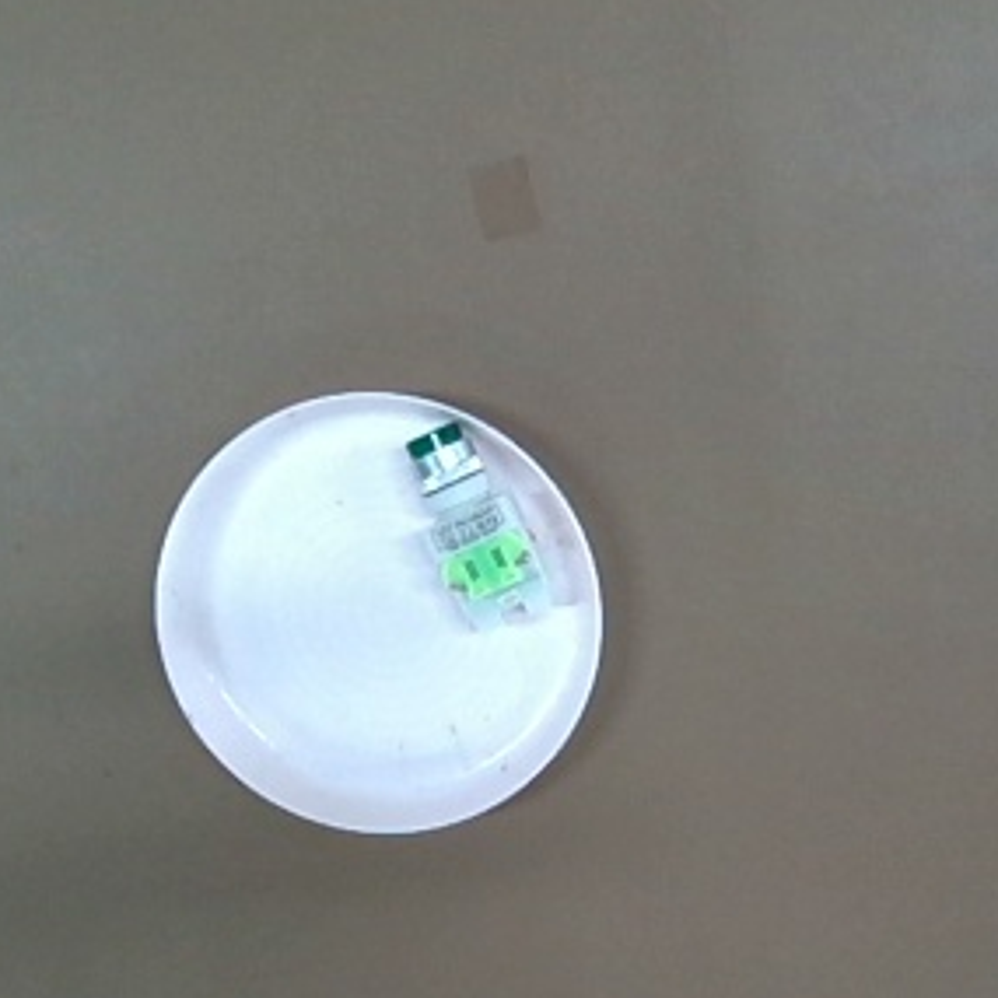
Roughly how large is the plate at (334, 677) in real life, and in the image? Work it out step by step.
True span ≈ 18.6 cm
Edges: (155, 612), (600, 612)
Span in pixels = 600 - 155 = 445 px
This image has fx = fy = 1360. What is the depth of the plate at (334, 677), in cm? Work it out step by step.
Distance = focal length * true span / span in pixels = 1360 * 18.6 / 445 = 56.8 cm
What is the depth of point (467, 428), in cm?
54.4
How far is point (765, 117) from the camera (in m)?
0.54
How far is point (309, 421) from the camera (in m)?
0.55
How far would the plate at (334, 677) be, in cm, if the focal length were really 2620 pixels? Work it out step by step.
Distance = focal length * true span / span in pixels = 2620 * 18.6 / 445 = 109.5 cm
